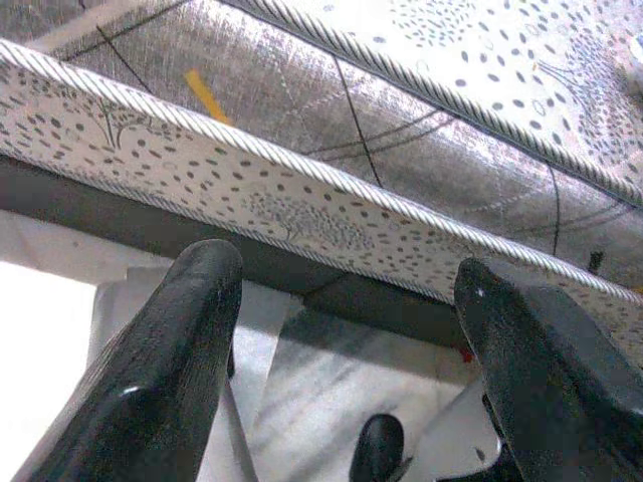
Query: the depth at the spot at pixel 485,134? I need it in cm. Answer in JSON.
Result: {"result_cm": 23.5}
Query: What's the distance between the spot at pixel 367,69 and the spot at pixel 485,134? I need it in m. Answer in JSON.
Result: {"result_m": 0.079}
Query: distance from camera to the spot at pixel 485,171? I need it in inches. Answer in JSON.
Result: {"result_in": 9.5}
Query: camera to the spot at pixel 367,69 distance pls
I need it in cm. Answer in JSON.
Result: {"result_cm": 21.4}
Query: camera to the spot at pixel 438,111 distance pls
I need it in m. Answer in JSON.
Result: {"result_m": 0.225}
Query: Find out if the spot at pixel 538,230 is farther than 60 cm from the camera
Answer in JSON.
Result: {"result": false}
